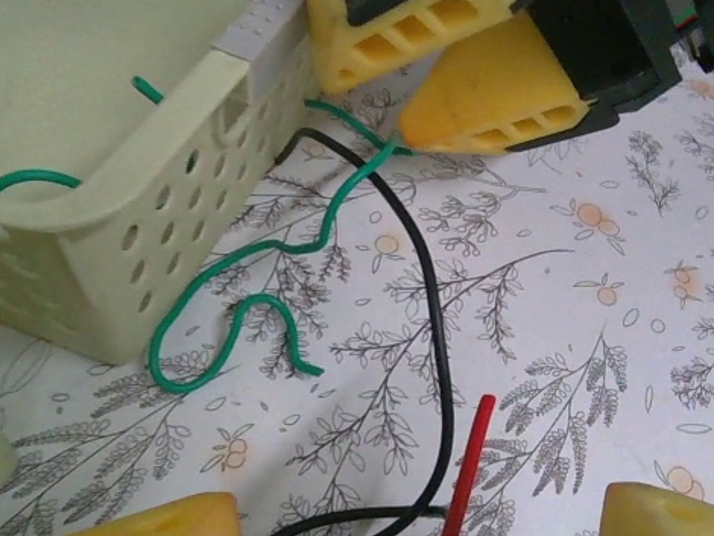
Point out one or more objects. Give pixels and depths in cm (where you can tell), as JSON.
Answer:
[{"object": "flowered counter", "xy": [708, 318], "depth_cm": 22.6}, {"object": "red cable", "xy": [473, 468]}, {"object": "pale basket", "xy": [117, 227]}, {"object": "black cable", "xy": [445, 389]}]

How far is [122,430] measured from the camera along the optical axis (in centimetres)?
17.6

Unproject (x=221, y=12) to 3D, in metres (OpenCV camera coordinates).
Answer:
(-0.063, -0.119, 0.290)

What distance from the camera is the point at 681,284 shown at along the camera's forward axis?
235 mm

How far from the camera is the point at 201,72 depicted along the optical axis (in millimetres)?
144

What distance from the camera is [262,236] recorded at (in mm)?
223

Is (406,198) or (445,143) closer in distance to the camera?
(445,143)

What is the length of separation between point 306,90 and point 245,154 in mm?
53

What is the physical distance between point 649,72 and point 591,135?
124 mm

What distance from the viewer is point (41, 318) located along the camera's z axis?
17.3 cm

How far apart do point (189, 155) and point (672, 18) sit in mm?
130

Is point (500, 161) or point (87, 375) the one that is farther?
point (500, 161)

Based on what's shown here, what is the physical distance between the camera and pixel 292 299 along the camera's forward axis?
0.685 ft

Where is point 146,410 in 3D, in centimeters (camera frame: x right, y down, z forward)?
(-6.3, 4.3, 18.1)

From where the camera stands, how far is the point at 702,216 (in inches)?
10.23

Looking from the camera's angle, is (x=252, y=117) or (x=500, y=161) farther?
(x=500, y=161)

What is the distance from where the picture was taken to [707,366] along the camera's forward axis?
0.213 m

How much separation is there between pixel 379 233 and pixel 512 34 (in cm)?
8.5
